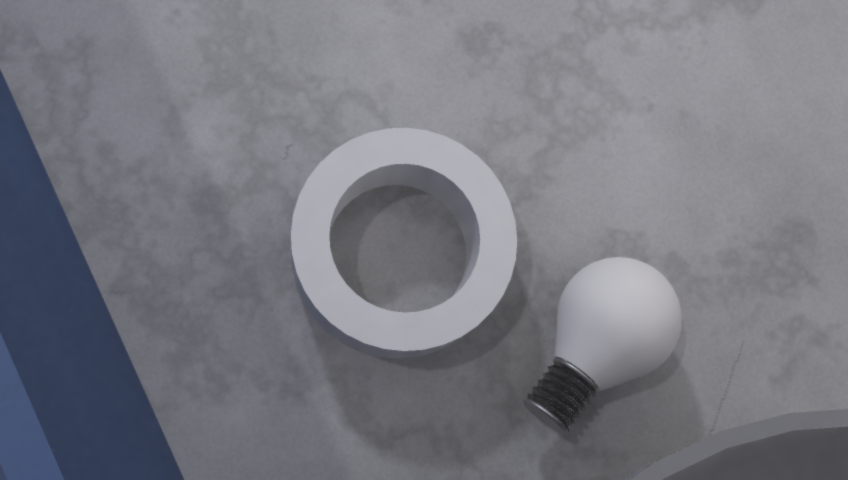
How far from the camera would you say the bulb at x=605, y=336 is?
8.9 inches
Depth estimate for the surface at x=15, y=376, please.
4.6 inches
Estimate depth: the surface at x=418, y=333.
8.9 inches
